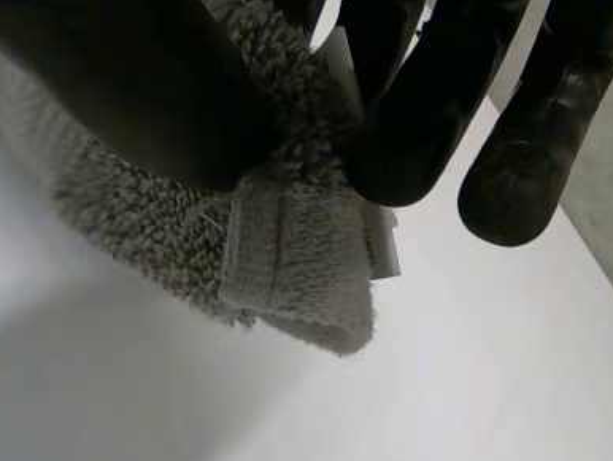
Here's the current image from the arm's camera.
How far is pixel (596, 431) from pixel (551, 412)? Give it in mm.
64
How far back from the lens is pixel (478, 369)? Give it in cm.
43.0
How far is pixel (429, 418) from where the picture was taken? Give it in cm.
37.5
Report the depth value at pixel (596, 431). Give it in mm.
498
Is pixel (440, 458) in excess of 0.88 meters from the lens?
no
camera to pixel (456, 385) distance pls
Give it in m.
0.405
